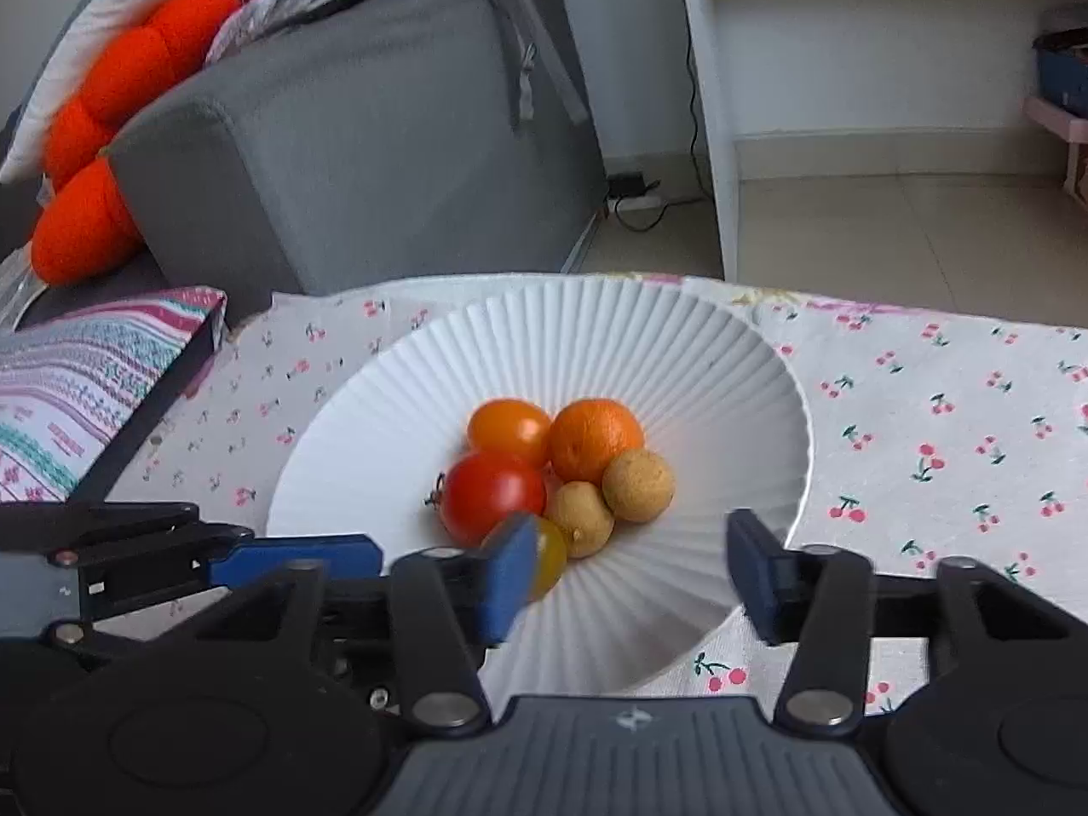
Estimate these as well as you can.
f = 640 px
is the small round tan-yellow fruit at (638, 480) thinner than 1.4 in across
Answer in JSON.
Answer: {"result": true}
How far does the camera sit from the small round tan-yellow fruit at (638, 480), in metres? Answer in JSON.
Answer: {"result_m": 0.208}
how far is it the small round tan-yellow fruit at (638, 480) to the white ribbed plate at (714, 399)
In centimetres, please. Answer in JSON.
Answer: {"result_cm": 5.2}
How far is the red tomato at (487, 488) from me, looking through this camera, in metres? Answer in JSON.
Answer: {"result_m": 0.218}
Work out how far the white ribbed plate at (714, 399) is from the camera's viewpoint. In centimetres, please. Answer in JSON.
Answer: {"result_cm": 24.3}
